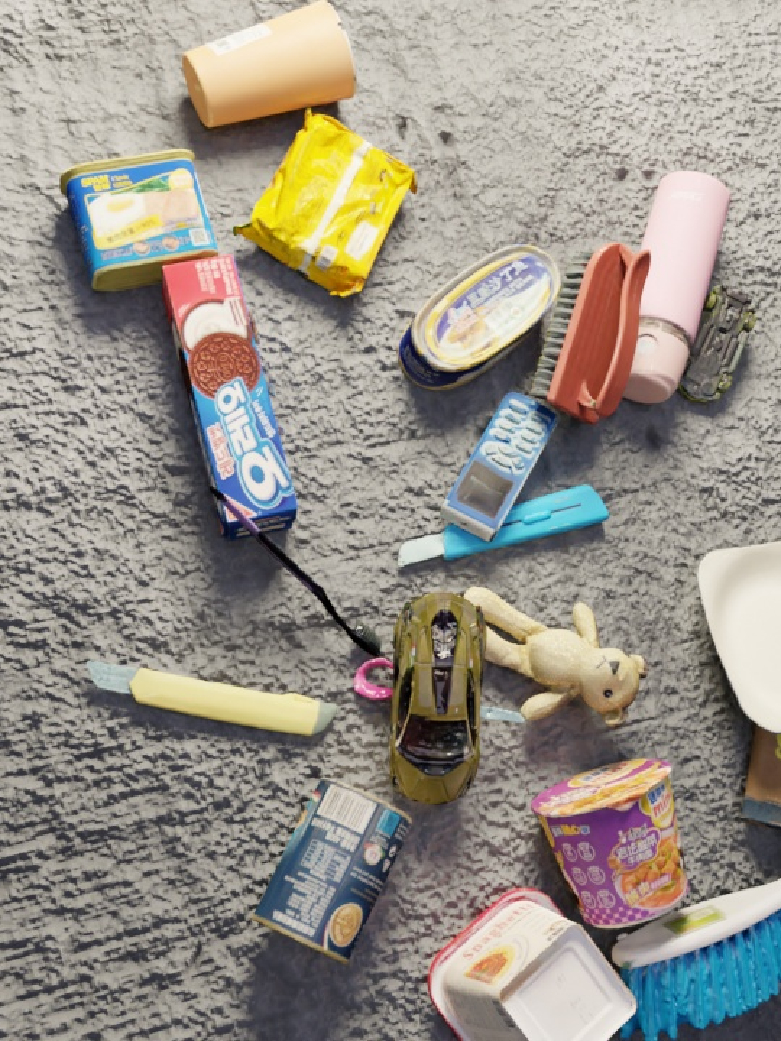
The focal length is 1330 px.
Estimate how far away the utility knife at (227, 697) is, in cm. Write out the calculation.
Opposite edges: (91, 680), (331, 721)
True size parallel to the image plane ~ 17.8 cm
Apparent size = sqrt((331 - 91)**2 + (721 - 680)**2) = 243 px
Depth = focal length * true size / apparent size = 1330 * 17.8 / 243 = 97.4 cm
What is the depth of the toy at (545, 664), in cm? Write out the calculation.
Opposite edges: (464, 592), (624, 721)
True size parallel to the image plane ~ 15.9 cm
Apparent size = sqrt((624 - 464)**2 + (721 - 592)**2) = 206 px
Depth = focal length * true size / apparent size = 1330 * 15.9 / 206 = 102.7 cm
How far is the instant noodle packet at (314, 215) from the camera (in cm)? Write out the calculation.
Opposite edges: (370, 142), (294, 270)
True size parallel to the image plane ~ 12.0 cm
Apparent size = sqrt((370 - 294)**2 + (270 - 142)**2) = 149 px
Depth = focal length * true size / apparent size = 1330 * 12.0 / 149 = 107.1 cm
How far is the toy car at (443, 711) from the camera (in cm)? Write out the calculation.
Opposite edges: (441, 592), (432, 805)
True size parallel to the image plane ~ 15.8 cm
Apparent size = sqrt((441 - 432)**2 + (805 - 592)**2) = 213 px
Depth = focal length * true size / apparent size = 1330 * 15.8 / 213 = 98.7 cm
